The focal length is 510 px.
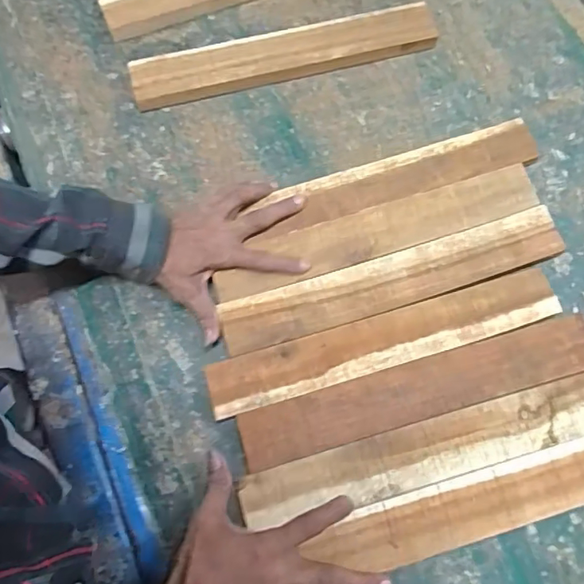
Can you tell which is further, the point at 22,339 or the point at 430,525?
the point at 22,339

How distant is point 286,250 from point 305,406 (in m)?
0.159

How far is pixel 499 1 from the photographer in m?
0.647

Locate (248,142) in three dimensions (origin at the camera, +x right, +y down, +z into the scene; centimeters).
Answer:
(-5.0, -17.2, 58.6)

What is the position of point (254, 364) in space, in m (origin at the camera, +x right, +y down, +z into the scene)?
(-0.037, 0.071, 0.500)

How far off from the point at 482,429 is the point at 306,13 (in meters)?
0.528

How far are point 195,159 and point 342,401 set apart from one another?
316mm

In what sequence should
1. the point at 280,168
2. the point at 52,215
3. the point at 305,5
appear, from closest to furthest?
the point at 52,215
the point at 280,168
the point at 305,5

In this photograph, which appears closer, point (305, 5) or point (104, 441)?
point (104, 441)

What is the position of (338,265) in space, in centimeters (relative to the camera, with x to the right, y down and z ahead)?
(4.8, -2.8, 52.6)

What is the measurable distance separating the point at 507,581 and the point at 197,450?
0.307 m

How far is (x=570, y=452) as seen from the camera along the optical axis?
1.545 ft

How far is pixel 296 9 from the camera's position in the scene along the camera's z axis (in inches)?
25.22

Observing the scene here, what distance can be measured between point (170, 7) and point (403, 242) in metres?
0.407

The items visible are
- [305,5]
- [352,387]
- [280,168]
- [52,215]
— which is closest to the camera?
[52,215]

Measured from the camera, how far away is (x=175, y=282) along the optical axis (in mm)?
499

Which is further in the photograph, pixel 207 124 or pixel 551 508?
pixel 207 124

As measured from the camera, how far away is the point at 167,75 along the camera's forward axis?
1.915ft

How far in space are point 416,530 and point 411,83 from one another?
1.605 feet

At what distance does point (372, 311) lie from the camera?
51.5 centimetres

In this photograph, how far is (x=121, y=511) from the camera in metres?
0.483

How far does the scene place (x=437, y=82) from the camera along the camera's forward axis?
61.4 centimetres

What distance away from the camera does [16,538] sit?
306 millimetres
